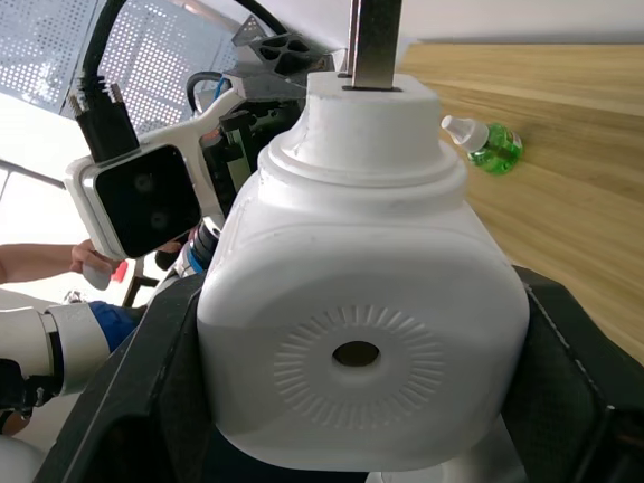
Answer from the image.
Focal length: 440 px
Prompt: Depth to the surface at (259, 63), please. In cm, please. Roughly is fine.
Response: About 21 cm.

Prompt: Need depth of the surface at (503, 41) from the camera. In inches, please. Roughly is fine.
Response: Its depth is about 19 in.

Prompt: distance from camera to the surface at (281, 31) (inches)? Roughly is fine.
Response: Its depth is about 9 in.

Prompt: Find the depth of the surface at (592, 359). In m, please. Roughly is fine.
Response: About 0.06 m from the camera.

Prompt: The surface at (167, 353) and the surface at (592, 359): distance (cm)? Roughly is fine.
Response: Somewhere around 6 cm.

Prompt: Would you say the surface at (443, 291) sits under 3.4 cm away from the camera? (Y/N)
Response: N

